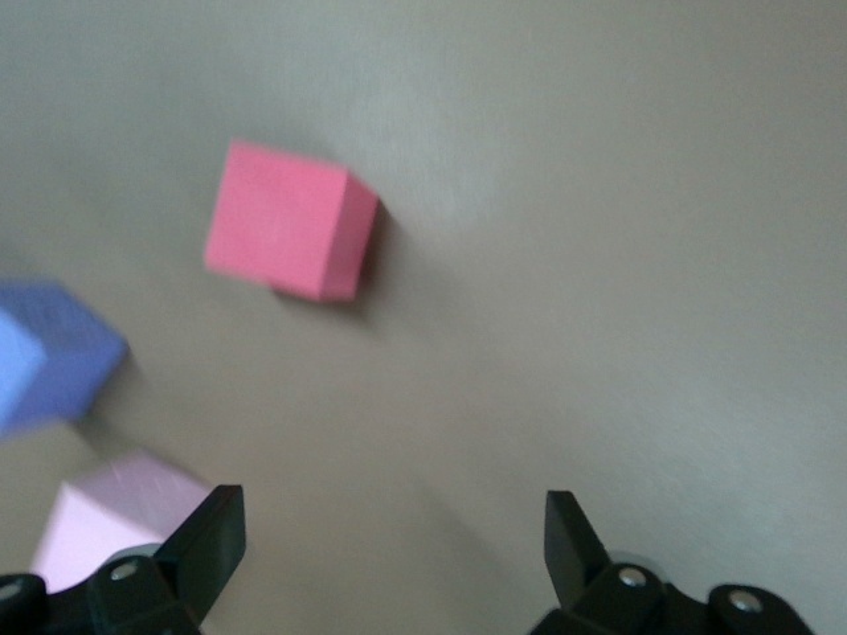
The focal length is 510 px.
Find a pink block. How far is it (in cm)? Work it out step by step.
Position in the image: (293, 221)
Endpoints: (217, 205), (365, 242)
Apparent size = √((365 − 217)² + (242 − 205)²) = 153 px
Actual size ≈ 7.7 cm
Distance from the camera = focal length × actual size / apparent size = 510 × 7.7 / 153 = 25.7 cm
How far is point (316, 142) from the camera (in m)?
0.29
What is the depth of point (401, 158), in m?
0.29
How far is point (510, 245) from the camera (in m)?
0.28
